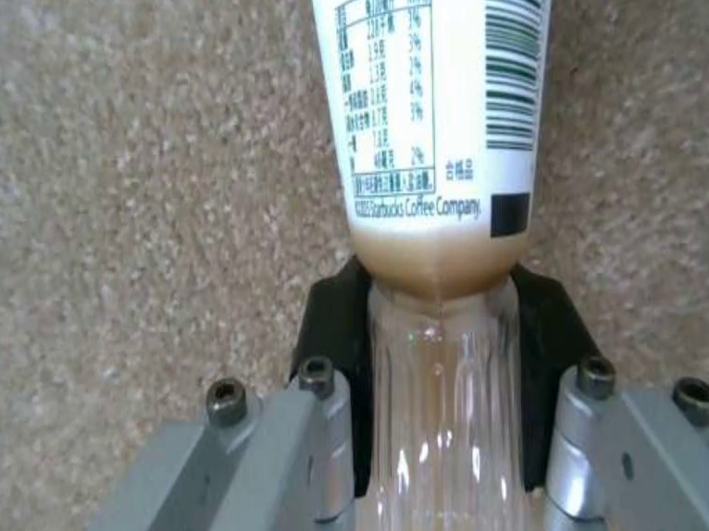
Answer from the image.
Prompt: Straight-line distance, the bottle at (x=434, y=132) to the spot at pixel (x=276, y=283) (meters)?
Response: 0.080

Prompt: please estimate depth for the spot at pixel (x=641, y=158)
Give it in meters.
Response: 0.135

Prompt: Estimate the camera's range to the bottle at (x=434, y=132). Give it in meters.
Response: 0.091

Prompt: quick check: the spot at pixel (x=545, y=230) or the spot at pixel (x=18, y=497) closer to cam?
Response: spot at pixel (x=545, y=230)

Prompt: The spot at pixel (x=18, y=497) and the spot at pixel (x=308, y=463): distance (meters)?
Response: 0.158

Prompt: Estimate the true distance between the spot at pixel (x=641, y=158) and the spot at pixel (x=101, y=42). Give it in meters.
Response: 0.174

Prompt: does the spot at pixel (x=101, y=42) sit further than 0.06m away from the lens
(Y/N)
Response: Y

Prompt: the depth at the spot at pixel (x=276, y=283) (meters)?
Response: 0.155

